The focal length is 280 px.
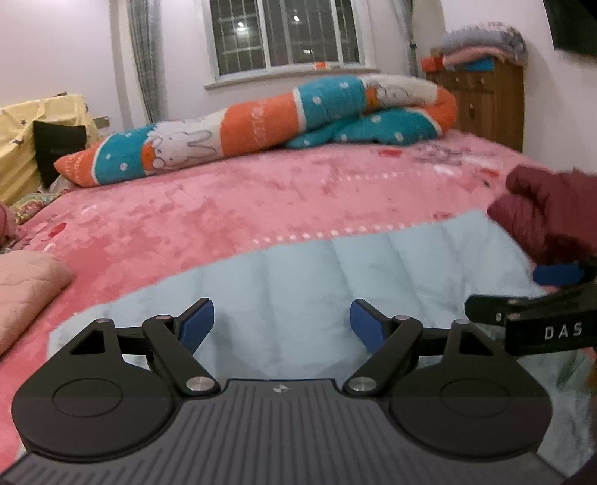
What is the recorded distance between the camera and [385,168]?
1.664 ft

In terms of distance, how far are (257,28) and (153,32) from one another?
0.892m

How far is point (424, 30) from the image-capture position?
1623 mm

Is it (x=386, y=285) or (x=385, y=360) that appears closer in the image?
(x=385, y=360)

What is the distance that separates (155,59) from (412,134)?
214.4 cm

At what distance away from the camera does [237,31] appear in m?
1.860

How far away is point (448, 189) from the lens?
0.402m

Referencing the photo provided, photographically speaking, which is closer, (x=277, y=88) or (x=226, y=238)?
(x=226, y=238)

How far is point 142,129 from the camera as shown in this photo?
0.825m

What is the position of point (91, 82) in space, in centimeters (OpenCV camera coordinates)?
(-144.7, -114.9, 144.7)

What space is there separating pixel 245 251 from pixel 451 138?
776 mm

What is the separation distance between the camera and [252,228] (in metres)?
0.382

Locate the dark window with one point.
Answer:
(283, 34)

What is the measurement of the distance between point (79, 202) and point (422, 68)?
2.292 m

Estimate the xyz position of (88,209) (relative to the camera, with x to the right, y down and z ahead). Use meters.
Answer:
(-0.509, -0.067, 0.582)

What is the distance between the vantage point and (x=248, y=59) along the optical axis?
1989 mm

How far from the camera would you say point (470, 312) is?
135 millimetres

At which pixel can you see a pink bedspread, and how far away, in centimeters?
[230, 209], 44.5 centimeters

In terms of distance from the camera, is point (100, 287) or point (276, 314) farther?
point (100, 287)
